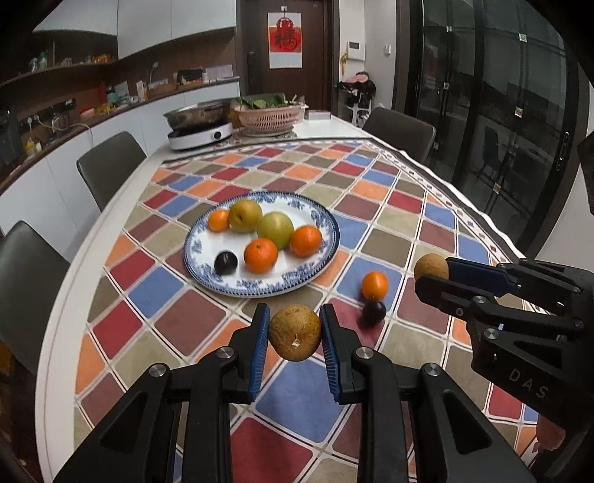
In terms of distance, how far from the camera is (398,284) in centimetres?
25.9

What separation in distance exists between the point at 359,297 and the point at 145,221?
0.400 m

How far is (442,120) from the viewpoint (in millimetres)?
1213

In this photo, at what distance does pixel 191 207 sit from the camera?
39.5cm

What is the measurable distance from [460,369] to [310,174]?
0.449m

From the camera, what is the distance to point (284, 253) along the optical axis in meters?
0.298

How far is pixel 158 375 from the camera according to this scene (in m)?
0.061

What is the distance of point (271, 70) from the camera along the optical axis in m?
1.725

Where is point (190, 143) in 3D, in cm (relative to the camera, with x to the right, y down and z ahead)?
(-34.5, -36.2, 64.1)

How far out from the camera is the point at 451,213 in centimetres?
37.8

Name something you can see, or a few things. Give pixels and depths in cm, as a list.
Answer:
- checkered tablecloth (304, 405): 16.6 cm
- plate (208, 271): 26.6 cm

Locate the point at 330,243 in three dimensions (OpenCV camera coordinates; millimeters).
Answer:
(46, -11, 295)

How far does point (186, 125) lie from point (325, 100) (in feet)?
6.540

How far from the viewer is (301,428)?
15.1 cm

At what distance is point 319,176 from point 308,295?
30.8 cm

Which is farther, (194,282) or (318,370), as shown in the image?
(194,282)

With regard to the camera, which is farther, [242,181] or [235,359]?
[242,181]
